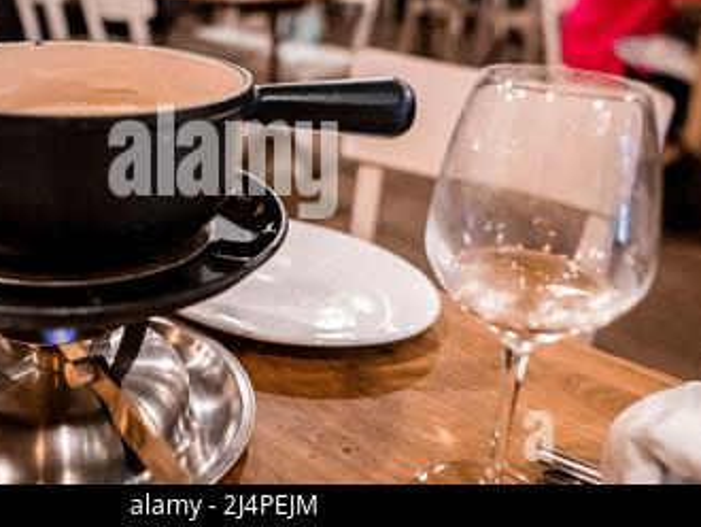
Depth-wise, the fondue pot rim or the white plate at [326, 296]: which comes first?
The fondue pot rim.
